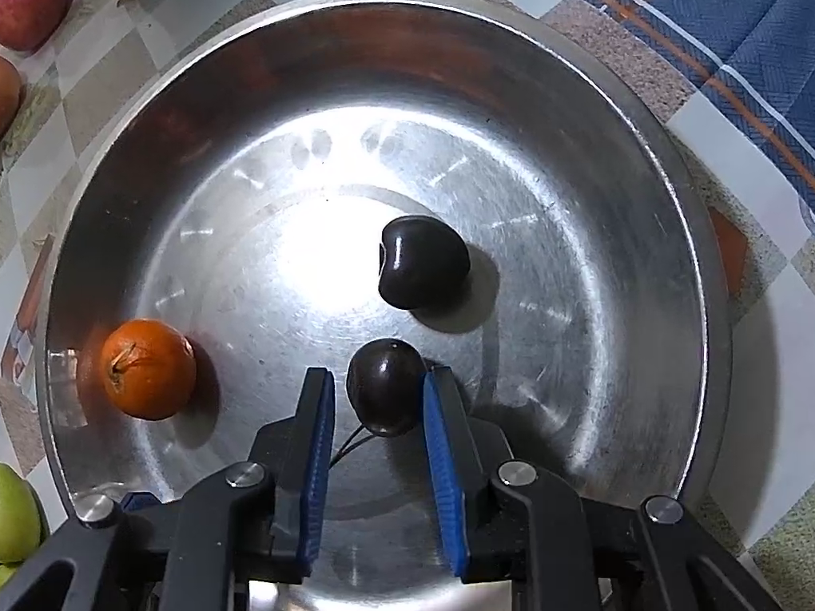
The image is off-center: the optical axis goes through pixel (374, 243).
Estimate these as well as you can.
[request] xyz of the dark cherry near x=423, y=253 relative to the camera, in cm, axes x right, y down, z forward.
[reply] (1.3, -0.1, 13.3)
